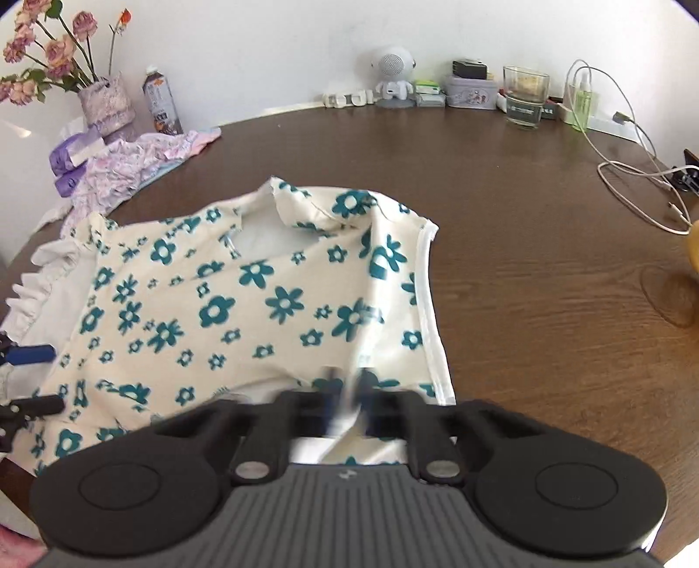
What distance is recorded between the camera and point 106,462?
1.87 inches

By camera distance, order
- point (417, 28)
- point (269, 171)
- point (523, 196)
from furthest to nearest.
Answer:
point (417, 28) → point (269, 171) → point (523, 196)

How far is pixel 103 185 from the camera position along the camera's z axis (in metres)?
0.420

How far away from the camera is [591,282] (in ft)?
0.704

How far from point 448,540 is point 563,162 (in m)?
0.491

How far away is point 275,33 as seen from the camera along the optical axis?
0.512 m

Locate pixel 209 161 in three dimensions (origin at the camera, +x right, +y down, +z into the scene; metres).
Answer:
(-0.237, -0.226, 0.482)

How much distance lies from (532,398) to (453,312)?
79 mm

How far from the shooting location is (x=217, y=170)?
445mm

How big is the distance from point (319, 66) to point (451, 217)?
1.745 feet

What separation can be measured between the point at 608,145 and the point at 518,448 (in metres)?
0.657

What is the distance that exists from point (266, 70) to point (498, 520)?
2.575 feet

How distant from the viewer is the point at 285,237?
28.0 cm

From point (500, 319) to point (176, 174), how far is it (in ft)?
1.748

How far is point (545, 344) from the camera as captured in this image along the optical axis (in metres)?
0.186

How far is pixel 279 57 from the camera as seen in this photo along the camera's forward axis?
1.822 feet

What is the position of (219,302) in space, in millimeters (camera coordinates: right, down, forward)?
(-101, 5, 239)

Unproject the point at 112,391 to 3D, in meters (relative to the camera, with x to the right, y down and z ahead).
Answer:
(-0.168, 0.068, 0.177)

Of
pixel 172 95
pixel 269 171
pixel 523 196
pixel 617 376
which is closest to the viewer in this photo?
pixel 617 376

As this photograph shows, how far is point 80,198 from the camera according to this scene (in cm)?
43.2

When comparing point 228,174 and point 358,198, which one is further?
point 228,174

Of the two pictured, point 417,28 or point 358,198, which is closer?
point 358,198

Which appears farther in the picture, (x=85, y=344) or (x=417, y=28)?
(x=417, y=28)
